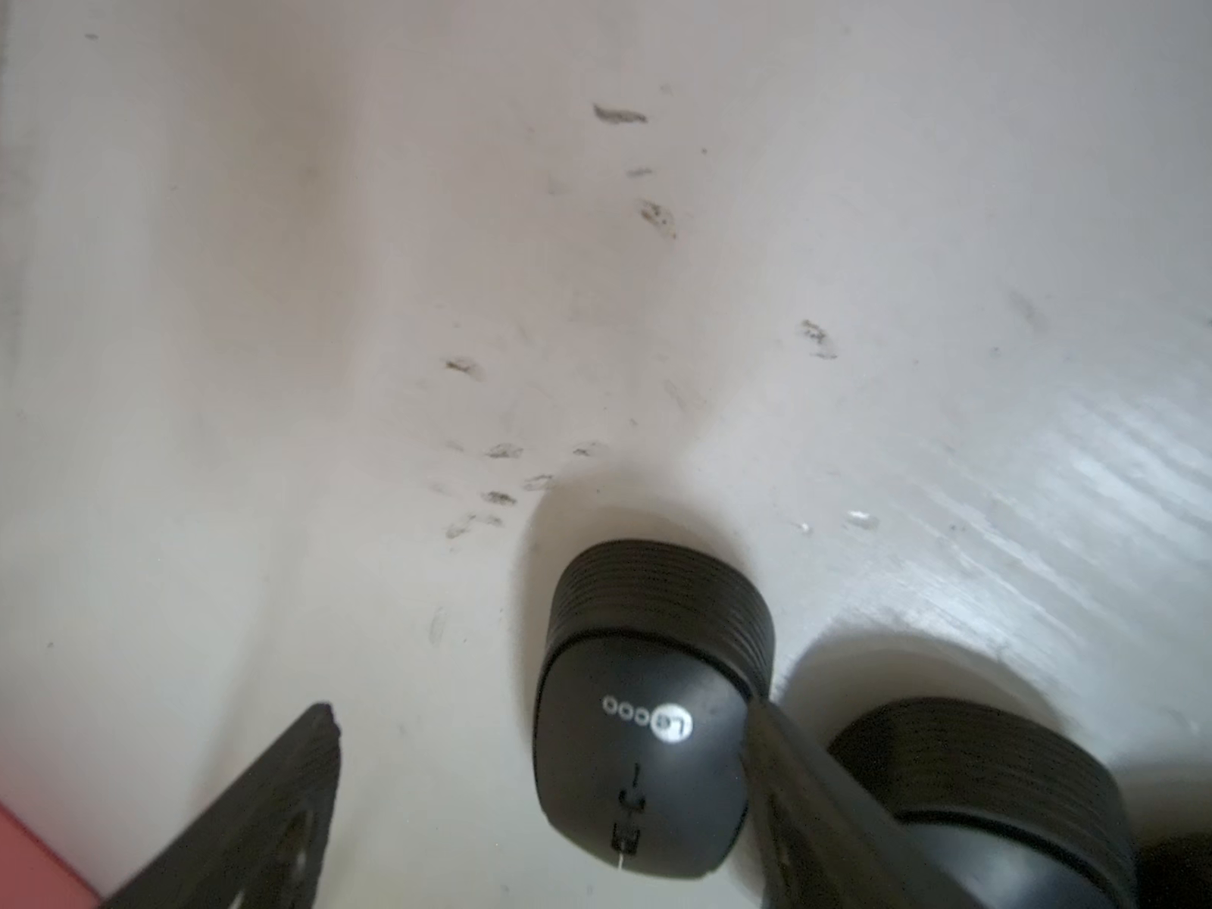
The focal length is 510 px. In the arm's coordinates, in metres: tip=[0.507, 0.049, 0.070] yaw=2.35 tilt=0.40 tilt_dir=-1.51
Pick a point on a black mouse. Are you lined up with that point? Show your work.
Black mouse: pixel (657, 645)
Spot straight below the gripper: (569, 650)
Offset right in the image ≈ 0.020 m
Offset up in the image ≈ 0.006 m
Image right, in the arm's axes = (cos(yaw), sin(yaw)) = (cos(2.35), sin(2.35)) = (-0.703, 0.711)
Image up, in the arm's axes = (-sin(yaw), cos(yaw)) = (-0.711, -0.703)
Move = offset right * image right + offset up * image up = 0.020 * (-0.703, 0.711) + 0.006 * (-0.711, -0.703) = (-0.018, 0.010) m
Target = tip + move = (0.507, 0.049) + (-0.018, 0.010) = (0.489, 0.059) m
Distance to move = sqrt((-0.018)^2 + 0.010^2) = 0.021 m
Lined up (within 0.02 m)? 0.021 >= 0.02, so no
